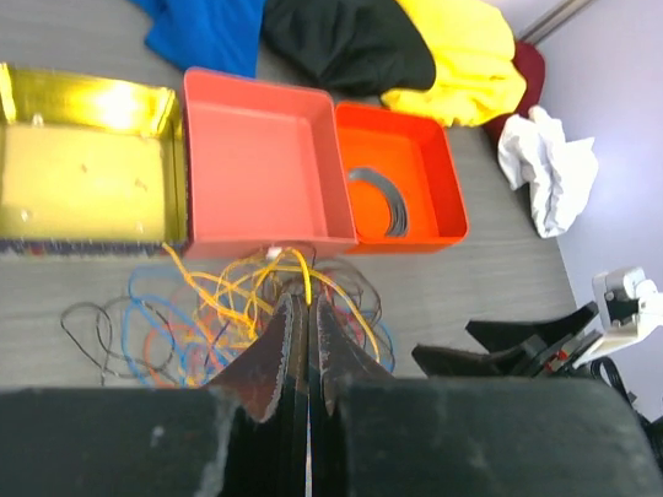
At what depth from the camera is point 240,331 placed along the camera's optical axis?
1.664ft

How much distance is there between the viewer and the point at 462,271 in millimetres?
700

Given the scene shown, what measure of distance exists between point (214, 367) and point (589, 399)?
48.3 cm

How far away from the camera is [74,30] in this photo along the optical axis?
1.706ft

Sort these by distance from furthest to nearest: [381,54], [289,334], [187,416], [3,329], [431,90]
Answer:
[431,90], [381,54], [3,329], [289,334], [187,416]

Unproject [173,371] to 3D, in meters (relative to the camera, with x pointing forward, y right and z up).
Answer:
(0.465, -0.154, -0.120)

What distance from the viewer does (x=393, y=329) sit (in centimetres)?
61.0

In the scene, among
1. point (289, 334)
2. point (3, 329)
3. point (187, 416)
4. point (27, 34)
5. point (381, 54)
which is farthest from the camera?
point (381, 54)

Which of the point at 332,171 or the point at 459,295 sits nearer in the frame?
the point at 332,171

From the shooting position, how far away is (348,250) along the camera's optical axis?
1.955ft

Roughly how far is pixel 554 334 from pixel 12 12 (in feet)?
2.055

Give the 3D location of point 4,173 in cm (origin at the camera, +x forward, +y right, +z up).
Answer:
(43.9, -30.7, 7.0)

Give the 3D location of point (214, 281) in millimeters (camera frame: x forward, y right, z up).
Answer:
(512, -125, -35)

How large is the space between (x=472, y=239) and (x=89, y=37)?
22.38 inches

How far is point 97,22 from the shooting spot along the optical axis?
537 millimetres

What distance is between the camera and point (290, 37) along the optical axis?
0.606 m

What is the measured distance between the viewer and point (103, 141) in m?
0.496

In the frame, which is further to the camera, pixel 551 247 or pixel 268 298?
pixel 551 247

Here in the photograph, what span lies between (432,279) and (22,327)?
484 millimetres

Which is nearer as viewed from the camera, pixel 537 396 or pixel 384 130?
pixel 537 396

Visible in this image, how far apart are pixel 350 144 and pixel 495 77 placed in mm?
292

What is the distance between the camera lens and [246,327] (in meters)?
0.510

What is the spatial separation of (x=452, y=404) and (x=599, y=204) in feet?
2.992
